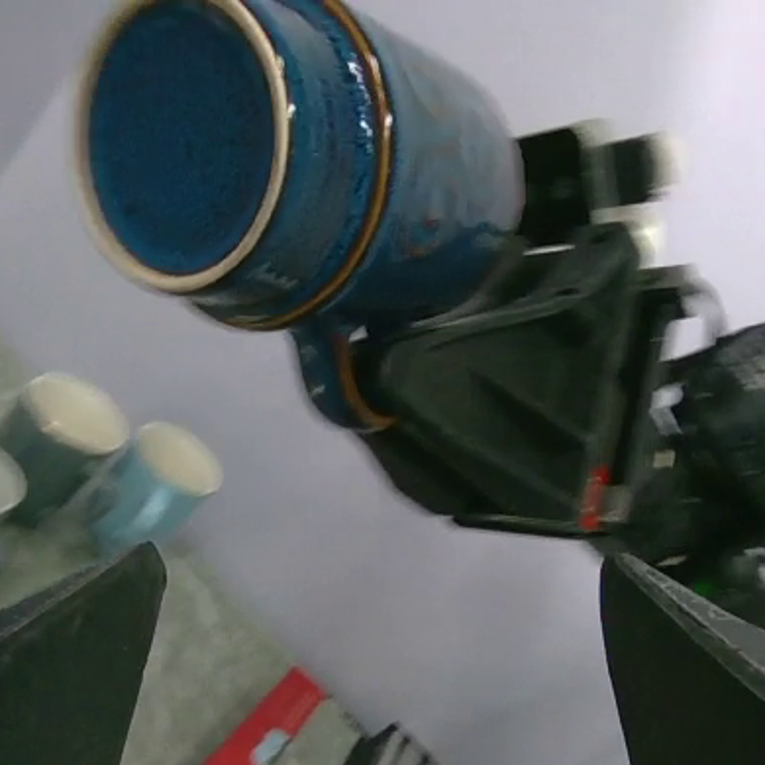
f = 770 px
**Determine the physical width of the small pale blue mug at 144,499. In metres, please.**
I'd say 0.078m.

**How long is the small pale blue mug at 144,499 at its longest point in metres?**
About 0.129m, I think.

